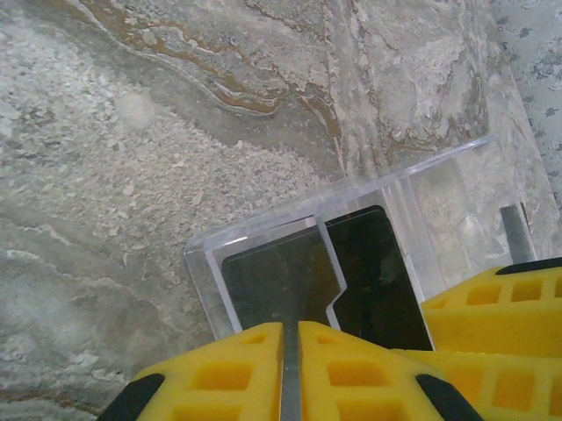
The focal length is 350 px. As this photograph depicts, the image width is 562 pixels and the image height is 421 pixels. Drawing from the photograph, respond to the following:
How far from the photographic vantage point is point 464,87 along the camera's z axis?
313 millimetres

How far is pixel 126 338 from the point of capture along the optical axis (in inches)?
3.84

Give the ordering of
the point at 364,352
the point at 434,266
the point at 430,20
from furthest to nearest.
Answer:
the point at 430,20 > the point at 434,266 > the point at 364,352

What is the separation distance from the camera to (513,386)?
0.075 m

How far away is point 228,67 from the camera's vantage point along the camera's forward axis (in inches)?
5.50

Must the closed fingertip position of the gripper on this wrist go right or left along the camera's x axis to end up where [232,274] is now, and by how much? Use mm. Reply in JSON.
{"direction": "left", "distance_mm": 19}

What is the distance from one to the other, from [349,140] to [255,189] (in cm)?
7.2

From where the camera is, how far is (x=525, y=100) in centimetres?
49.5

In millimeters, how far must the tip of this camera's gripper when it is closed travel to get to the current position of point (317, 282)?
21

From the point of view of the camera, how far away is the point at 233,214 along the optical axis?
128mm

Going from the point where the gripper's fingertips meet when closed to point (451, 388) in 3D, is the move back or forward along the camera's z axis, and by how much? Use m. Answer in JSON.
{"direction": "back", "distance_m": 0.035}

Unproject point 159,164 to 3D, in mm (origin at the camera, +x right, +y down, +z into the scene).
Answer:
(-42, -15, 113)

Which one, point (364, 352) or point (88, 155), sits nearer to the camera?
point (364, 352)

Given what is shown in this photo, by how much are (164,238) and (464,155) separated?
0.258 metres

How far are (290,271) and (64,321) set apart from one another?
64 millimetres

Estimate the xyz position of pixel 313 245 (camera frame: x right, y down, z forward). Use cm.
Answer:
(0.9, 1.1, 11.0)

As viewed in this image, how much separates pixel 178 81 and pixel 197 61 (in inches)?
0.51

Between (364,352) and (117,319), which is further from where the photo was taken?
(117,319)

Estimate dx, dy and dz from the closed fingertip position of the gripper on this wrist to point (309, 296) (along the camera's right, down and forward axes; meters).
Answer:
(0.006, -0.008, 0.015)

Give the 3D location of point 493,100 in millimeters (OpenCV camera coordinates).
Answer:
(220, -117, 359)

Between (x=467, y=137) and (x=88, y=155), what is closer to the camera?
(x=88, y=155)

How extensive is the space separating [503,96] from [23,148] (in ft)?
1.475

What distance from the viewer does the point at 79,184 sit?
0.318 ft

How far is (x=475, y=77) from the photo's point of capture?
13.23 inches

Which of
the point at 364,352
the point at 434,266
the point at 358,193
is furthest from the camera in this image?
the point at 434,266

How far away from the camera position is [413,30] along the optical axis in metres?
0.263

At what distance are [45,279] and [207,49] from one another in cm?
9.9
